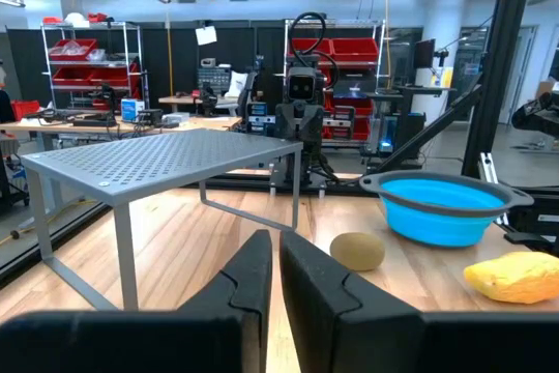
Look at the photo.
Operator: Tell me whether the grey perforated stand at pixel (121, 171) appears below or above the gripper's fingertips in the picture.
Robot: Above
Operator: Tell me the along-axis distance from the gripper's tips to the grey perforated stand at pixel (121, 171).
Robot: ~9.8 in
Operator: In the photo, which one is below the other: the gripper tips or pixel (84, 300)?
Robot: Pixel (84, 300)
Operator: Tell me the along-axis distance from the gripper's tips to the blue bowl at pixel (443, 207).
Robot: ~12.9 in
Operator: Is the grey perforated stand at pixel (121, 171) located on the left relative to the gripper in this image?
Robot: Yes
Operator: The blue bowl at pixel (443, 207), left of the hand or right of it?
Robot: Right
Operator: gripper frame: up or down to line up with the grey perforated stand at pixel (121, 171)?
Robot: Down
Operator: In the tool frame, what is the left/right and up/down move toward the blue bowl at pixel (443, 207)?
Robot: 10.4 in to the right, 4.9 in down
